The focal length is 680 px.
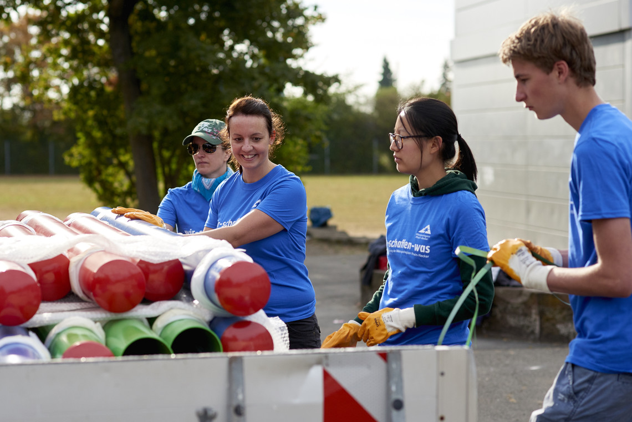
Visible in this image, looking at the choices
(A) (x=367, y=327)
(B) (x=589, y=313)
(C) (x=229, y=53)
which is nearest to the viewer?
(B) (x=589, y=313)

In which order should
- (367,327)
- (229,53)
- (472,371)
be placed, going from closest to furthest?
1. (472,371)
2. (367,327)
3. (229,53)

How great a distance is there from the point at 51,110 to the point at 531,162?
1512 inches

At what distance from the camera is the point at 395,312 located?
8.50ft

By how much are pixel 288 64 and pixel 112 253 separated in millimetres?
10926

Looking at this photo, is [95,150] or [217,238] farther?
[95,150]

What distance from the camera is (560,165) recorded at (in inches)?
315

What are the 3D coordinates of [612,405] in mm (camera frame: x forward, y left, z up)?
(2039, -886, -579)

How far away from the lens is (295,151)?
14445 millimetres

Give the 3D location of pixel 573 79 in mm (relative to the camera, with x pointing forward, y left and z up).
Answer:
(2025, -764, 389)

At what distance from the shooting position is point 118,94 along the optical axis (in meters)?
14.0

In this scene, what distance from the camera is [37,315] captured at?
193 centimetres

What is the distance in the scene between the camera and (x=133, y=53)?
13266 millimetres

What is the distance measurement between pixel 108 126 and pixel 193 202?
11.1 metres

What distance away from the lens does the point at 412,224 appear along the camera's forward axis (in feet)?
8.85

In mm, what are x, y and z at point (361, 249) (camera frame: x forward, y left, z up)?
(13328, -883, -742)

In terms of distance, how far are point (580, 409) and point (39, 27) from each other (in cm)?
1375

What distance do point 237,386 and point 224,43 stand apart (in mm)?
12027

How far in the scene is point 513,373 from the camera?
5523 millimetres

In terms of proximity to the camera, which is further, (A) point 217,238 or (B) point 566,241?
(B) point 566,241

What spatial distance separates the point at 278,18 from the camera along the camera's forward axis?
1287 cm

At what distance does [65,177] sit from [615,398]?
143 feet

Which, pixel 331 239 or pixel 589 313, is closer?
pixel 589 313
